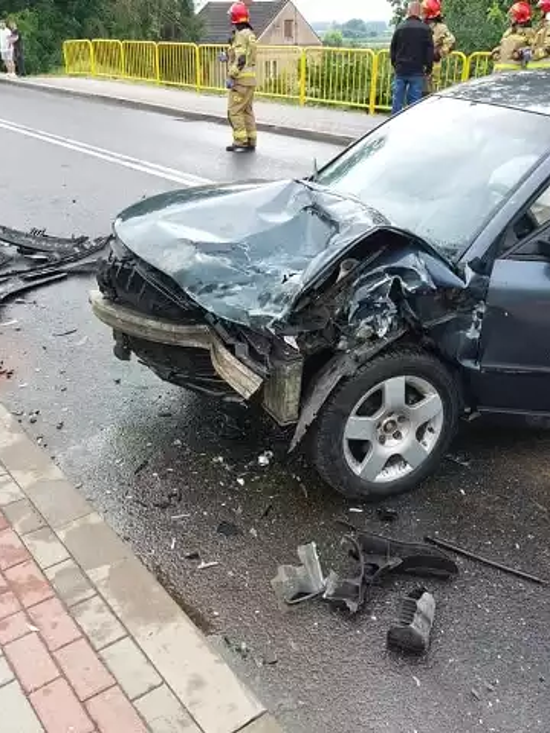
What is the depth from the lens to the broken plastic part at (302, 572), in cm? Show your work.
Edge pixels: (270, 583), (322, 567)
True size across the line of sight ≈ 20.5 cm
Apparent size = √((322 - 270)² + (583 - 567)²) = 54 px
Focal length ≈ 740 px
Depth = focal length · true size / apparent size = 740 · 20.5 / 54 = 280.9 cm
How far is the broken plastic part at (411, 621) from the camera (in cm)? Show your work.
Edge pixels: (420, 587), (405, 655)
True size across the line of sight ≈ 24.0 cm
Apparent size = √((420 - 405)² + (655 - 587)²) = 70 px
Depth = focal length · true size / apparent size = 740 · 24.0 / 70 = 253.7 cm
